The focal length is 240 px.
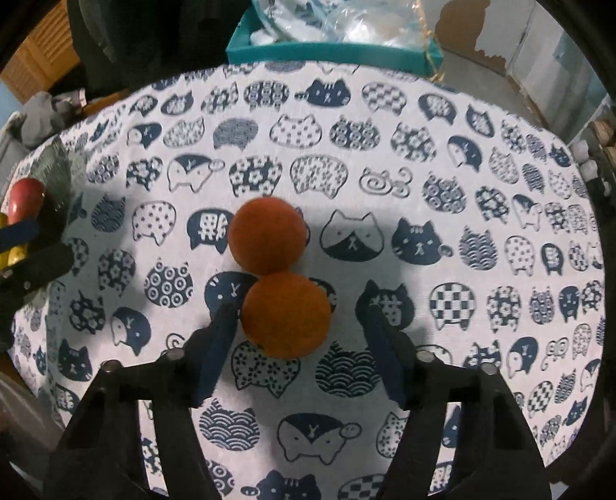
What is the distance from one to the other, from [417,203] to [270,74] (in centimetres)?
17.8

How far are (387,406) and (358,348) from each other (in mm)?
45

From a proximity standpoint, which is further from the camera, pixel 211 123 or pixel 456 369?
pixel 211 123

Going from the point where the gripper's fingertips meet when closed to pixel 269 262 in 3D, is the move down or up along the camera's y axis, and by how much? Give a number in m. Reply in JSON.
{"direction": "up", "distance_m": 0.030}

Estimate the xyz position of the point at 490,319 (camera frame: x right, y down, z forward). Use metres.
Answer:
(0.143, 0.052, 0.127)

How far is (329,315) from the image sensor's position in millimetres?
114

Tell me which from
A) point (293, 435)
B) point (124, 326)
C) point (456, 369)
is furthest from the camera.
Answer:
point (124, 326)

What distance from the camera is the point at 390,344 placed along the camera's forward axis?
8.1 centimetres

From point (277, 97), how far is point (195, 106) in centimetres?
8.4

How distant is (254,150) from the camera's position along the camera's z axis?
0.580ft

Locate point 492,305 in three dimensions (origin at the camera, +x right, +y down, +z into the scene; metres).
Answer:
(0.146, 0.042, 0.130)

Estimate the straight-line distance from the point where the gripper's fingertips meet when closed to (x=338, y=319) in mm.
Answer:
28

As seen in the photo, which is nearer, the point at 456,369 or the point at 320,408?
the point at 456,369

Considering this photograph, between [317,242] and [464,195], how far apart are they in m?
0.130

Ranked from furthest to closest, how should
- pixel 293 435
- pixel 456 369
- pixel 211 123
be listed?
1. pixel 211 123
2. pixel 293 435
3. pixel 456 369

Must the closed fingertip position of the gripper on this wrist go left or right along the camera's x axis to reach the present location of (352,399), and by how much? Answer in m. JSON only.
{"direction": "right", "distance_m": 0.032}

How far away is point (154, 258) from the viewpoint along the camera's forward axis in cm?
15.4

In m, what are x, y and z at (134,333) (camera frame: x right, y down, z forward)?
(-0.120, 0.062, 0.136)

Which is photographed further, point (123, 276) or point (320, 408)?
point (123, 276)

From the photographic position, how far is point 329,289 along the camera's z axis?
0.482ft

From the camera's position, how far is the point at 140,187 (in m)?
0.167

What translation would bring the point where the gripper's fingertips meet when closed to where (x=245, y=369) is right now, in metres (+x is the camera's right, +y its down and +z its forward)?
(-0.033, 0.039, 0.003)

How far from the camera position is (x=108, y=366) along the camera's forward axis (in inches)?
2.38

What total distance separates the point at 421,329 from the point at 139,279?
20.2cm

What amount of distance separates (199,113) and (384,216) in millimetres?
191

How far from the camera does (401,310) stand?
0.139m

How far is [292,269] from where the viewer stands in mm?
151
